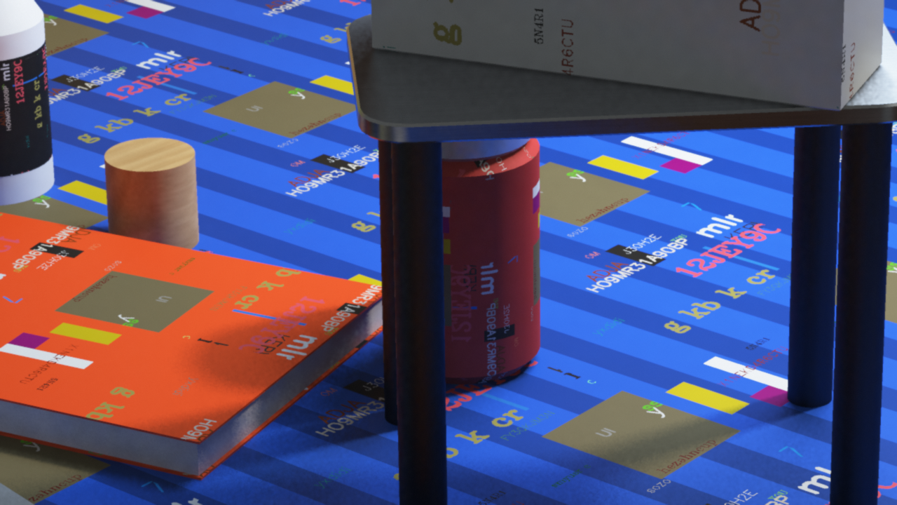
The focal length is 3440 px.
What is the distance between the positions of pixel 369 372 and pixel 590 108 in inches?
9.75

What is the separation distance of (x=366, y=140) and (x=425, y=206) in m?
0.455

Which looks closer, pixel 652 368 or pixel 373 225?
pixel 652 368

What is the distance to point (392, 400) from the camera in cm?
145.7

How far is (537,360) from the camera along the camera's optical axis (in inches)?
59.75

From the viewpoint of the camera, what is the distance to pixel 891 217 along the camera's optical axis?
1660 mm

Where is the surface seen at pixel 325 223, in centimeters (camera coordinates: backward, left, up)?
(-166.3, 5.9, 1.4)

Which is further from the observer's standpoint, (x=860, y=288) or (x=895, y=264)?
(x=895, y=264)

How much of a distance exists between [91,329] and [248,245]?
0.477 feet

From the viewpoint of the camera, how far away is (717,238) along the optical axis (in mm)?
1639

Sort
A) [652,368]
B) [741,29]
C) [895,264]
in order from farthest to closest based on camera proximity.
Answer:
[895,264], [652,368], [741,29]

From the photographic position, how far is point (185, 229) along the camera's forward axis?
1629 millimetres

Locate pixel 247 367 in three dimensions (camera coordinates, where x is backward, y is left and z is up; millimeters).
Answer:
(-1474, 86, -49)

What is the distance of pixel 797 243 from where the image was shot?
1.445 m

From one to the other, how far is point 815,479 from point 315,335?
0.236 m

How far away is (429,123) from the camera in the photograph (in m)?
1.293

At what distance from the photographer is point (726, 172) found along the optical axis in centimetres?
171.4

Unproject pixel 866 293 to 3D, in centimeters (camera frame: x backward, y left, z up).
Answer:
(-133.8, -16.3, -1.6)

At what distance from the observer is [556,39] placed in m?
1.333

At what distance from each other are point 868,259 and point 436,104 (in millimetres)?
178

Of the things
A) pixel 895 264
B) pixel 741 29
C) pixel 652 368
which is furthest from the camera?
pixel 895 264

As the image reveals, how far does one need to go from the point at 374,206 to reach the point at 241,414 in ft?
0.850

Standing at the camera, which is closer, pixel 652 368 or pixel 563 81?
pixel 563 81
